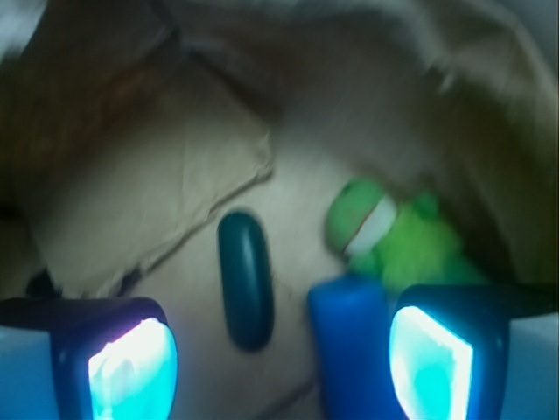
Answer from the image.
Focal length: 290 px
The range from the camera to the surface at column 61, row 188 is 0.166 metres.
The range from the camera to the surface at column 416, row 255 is 0.130 metres.
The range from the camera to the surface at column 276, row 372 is 0.152 metres.
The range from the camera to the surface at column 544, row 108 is 0.073 metres.
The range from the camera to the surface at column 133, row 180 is 0.168 metres.
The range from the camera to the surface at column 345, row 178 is 0.167 metres.
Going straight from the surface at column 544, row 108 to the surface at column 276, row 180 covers 0.121 metres.
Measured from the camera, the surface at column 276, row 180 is 0.168 metres away.
